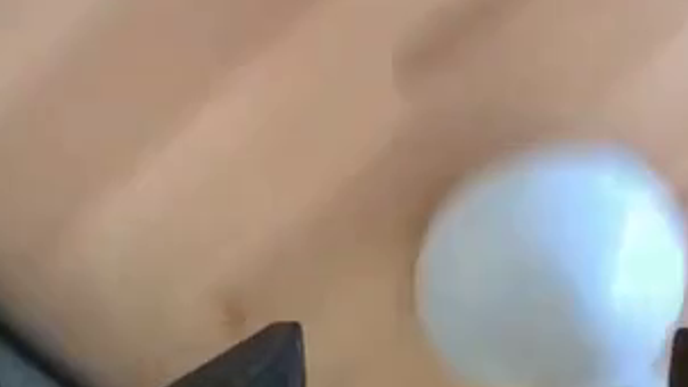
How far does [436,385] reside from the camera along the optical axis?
0.28 m

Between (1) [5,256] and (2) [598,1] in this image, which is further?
(1) [5,256]

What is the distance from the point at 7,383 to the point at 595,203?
205 millimetres

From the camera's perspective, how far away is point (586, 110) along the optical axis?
9.34 inches

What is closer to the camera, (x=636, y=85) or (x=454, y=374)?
(x=636, y=85)

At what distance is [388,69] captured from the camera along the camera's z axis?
0.23 m

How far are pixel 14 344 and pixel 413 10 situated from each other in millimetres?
172

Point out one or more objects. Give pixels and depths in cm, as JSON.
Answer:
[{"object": "lightbulb", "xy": [550, 276], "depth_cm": 24.2}]

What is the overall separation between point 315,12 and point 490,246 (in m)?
0.10

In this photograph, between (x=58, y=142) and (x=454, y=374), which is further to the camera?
(x=454, y=374)

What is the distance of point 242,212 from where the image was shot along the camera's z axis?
25.1 cm

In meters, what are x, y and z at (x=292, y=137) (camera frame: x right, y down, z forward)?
(-0.016, -0.018, 0.241)

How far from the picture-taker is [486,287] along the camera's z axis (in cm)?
25.0

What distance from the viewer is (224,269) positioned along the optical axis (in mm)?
260

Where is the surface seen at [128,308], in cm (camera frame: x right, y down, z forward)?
(-7.6, 4.1, 26.6)

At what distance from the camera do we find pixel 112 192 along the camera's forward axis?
0.25 metres

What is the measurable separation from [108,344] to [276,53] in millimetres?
125

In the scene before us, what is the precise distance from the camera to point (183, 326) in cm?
26.9
